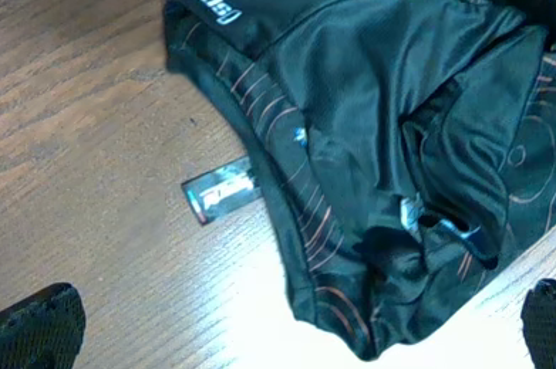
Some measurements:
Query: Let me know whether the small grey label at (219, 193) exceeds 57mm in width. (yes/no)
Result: no
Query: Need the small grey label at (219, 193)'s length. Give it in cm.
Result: 4.5
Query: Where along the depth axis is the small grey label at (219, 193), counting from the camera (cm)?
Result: 30.6
